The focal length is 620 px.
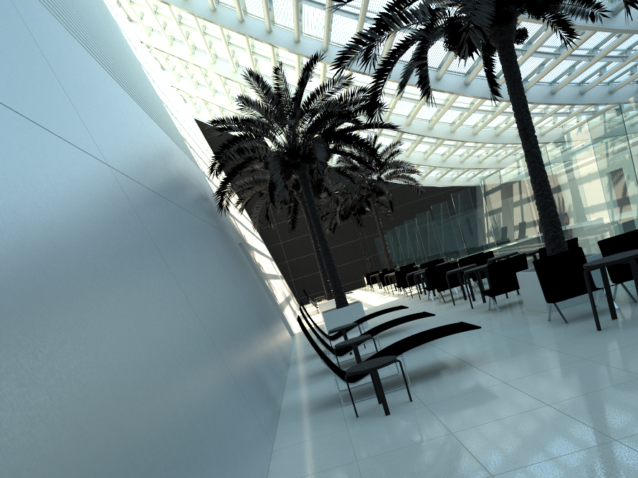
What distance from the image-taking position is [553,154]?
12356 millimetres

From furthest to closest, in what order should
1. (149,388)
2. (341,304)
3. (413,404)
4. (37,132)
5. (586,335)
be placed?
(341,304), (586,335), (413,404), (37,132), (149,388)

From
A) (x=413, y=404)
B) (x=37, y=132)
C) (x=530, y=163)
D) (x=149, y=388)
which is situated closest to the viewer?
(x=149, y=388)

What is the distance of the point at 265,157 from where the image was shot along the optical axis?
21535 mm

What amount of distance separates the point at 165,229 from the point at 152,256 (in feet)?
5.18

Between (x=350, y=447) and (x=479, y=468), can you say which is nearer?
(x=479, y=468)

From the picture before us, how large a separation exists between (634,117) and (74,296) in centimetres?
861

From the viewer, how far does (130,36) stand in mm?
22623

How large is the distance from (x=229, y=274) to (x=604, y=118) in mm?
6397

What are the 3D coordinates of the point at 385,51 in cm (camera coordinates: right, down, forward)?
(202, -561, 2080)

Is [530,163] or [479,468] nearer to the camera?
[479,468]

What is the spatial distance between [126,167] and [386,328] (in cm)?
466

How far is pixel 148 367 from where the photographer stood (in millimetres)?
3903

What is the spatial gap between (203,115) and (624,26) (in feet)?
92.5

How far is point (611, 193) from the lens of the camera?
9.69 metres

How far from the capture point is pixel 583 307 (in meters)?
9.19

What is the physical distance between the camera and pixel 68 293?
11.0 ft

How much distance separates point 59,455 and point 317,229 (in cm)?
1365

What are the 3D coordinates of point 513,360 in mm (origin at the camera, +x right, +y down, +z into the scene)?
(2209, 1368, 7014)

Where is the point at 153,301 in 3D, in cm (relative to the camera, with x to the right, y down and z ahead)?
(-133, 50, 501)

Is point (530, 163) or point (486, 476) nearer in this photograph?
point (486, 476)

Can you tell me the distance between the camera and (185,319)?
226 inches

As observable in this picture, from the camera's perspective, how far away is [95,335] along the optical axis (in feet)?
11.0
